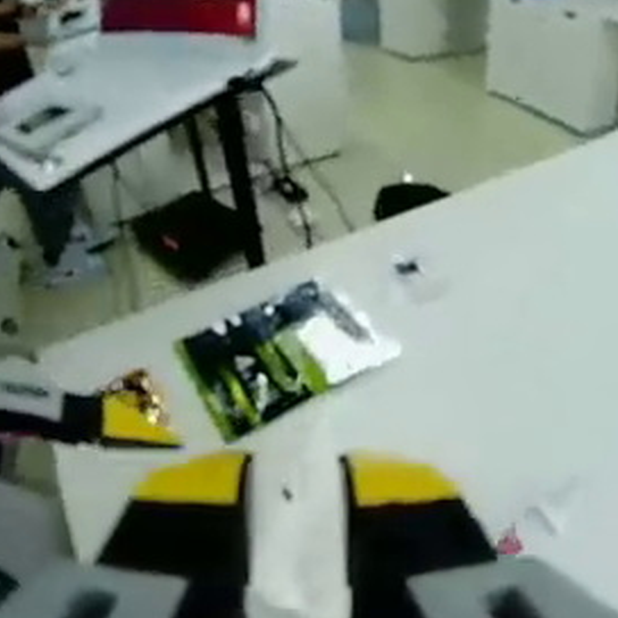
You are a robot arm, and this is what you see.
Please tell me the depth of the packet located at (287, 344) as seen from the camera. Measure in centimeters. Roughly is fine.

The packet located at (287, 344) has a depth from the camera of 39 cm.

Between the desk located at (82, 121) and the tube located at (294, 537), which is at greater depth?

Of the desk located at (82, 121) and the tube located at (294, 537), the more distant from the viewpoint is the desk.

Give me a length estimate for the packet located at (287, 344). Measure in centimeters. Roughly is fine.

The maximum extent of the packet located at (287, 344) is roughly 15 cm.

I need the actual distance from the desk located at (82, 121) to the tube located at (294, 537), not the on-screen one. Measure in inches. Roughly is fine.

The estimated distance from the tube located at (294, 537) to the desk located at (82, 121) is 14 in.

